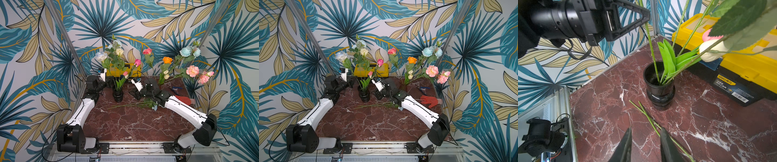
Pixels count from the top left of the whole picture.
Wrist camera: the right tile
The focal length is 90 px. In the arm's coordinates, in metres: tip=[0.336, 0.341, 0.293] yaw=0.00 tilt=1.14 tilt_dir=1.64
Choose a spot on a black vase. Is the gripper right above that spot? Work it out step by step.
Black vase: pixel (659, 90)
Spot straight below the gripper: (658, 149)
Gap right in the picture ≈ 0.021 m
Gap up in the picture ≈ 0.117 m
Picture right, in the arm's axes = (cos(yaw), sin(yaw)) = (cos(0.00), sin(0.00)) = (1.000, 0.000)
Picture up, in the arm's axes = (-sin(yaw), cos(yaw)) = (0.000, 1.000)
Move = gap right × picture right + gap up × picture up = 0.021 × (1.000, 0.000) + 0.117 × (0.000, 1.000) = (0.021, 0.117) m
Goal = tip + move = (0.336, 0.341) + (0.021, 0.117) = (0.357, 0.458) m
Length of the move = √(0.021² + 0.117²) = 0.119 m
Lined up (within 0.02 m)? 0.119 ≥ 0.02, so no
